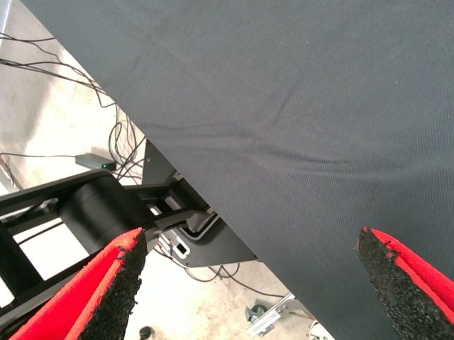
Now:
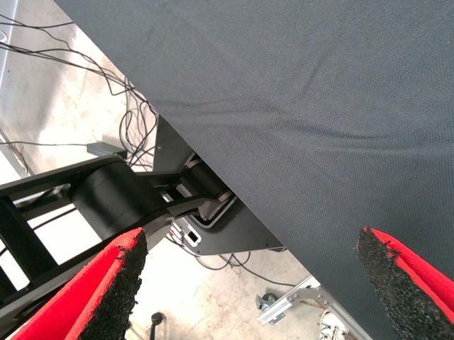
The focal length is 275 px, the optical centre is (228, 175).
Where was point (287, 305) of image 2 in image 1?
[276, 317]
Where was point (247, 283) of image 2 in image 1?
[236, 295]
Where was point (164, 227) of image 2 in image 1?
[152, 240]
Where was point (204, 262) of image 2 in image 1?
[193, 274]
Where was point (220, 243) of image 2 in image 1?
[209, 254]
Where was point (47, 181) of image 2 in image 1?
[34, 196]
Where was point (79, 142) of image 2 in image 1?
[68, 154]
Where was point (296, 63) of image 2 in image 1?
[269, 94]
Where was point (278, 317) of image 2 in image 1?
[267, 329]
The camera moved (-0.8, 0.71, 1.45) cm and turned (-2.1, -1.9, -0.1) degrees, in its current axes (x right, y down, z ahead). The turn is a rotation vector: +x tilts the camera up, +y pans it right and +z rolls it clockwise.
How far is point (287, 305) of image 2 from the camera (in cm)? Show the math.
In image 1: (276, 317)
Lens distortion: small
Without the rotation = (276, 317) rotated by (2.1, 1.9, 0.1) degrees = (284, 305)
Disparity in x = 284 - 287 = -3 px, too small to triangulate
Depth by eye: about 114.7 cm
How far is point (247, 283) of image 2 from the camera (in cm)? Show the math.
In image 1: (236, 295)
Lens distortion: small
Without the rotation = (236, 295) rotated by (2.1, 1.9, 0.1) degrees = (245, 283)
Disparity in x = 245 - 247 = -2 px, too small to triangulate
Depth by eye: about 143.0 cm
